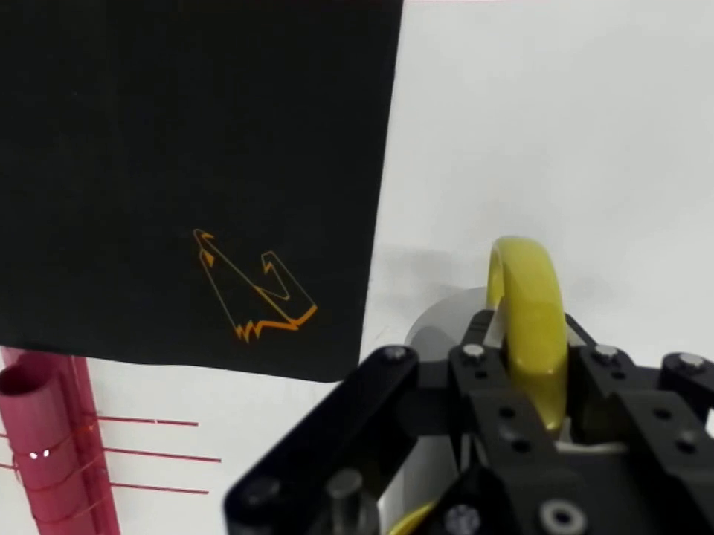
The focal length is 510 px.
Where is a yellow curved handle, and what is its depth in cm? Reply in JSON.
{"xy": [527, 271], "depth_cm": 15.1}
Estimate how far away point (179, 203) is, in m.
0.222
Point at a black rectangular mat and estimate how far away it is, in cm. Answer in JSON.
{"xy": [161, 148], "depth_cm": 20.9}
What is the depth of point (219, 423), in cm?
29.3
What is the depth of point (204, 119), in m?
0.203
